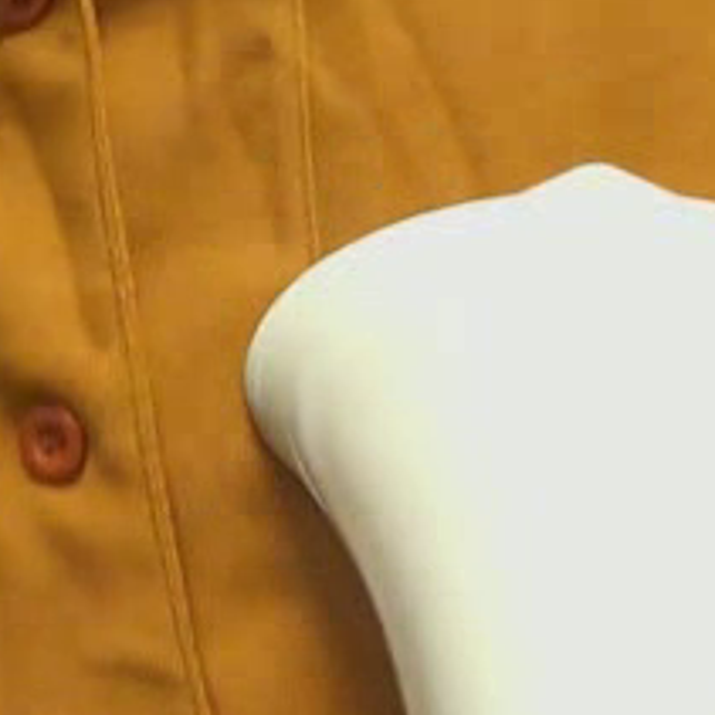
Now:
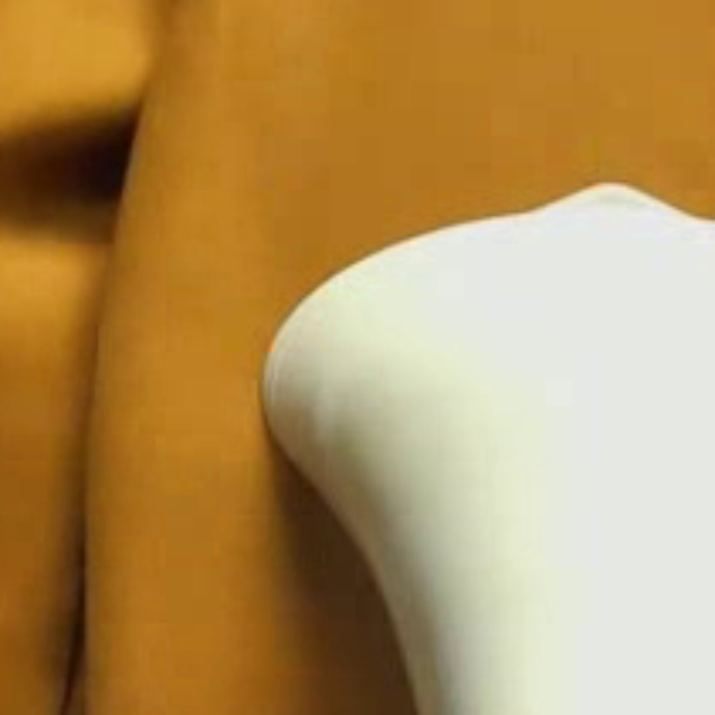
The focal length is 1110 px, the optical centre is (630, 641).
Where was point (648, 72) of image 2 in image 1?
out of view
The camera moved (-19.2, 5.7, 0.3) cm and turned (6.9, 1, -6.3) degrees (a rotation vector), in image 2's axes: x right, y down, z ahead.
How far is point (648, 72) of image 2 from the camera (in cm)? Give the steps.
In image 1: out of view, so can't triangulate
Depth by eye ≈ 16.9 cm
